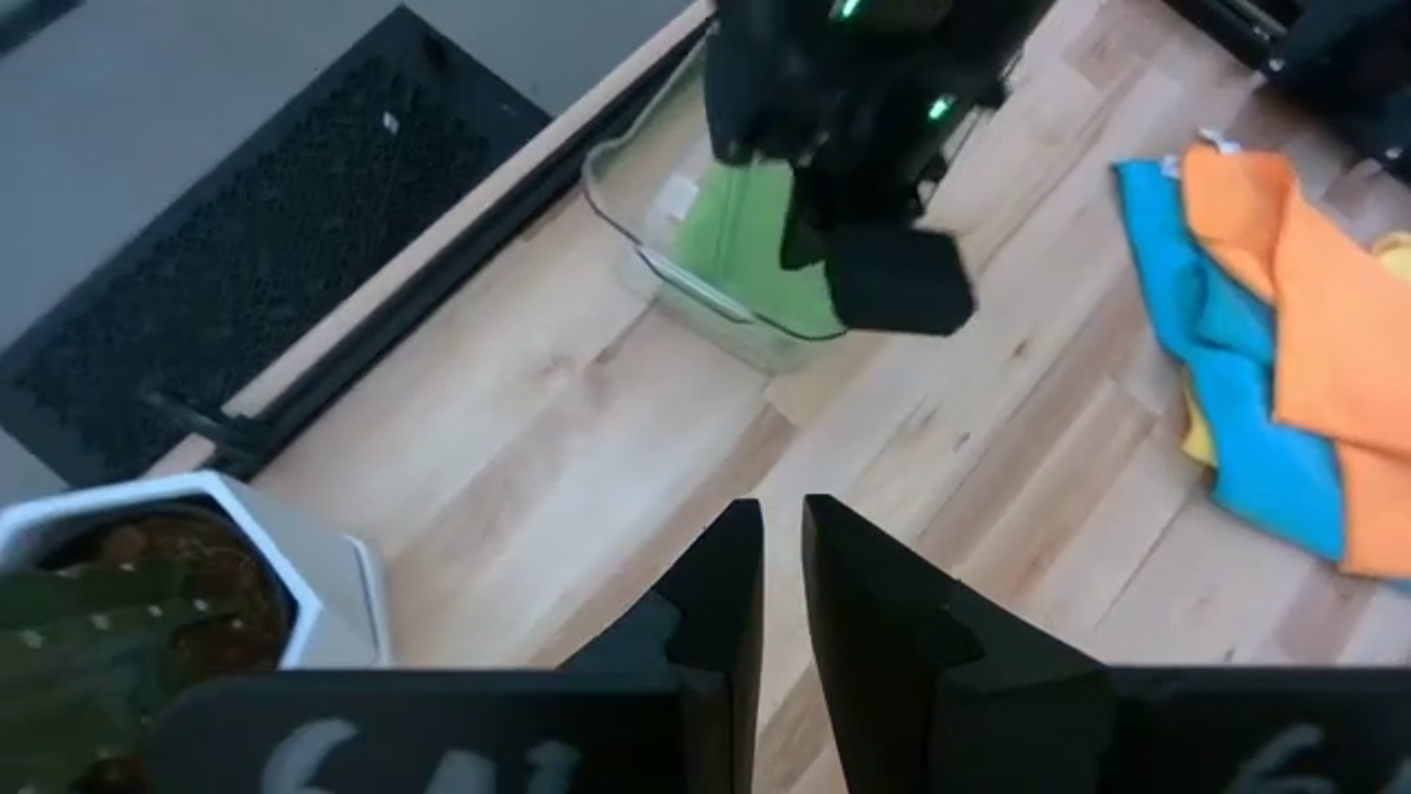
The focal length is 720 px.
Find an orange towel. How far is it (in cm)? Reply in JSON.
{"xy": [1275, 243], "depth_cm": 50.6}
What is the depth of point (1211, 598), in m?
0.460
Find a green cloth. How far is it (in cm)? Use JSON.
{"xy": [733, 230], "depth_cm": 48.7}
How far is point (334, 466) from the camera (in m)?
0.429
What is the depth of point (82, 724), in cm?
22.3
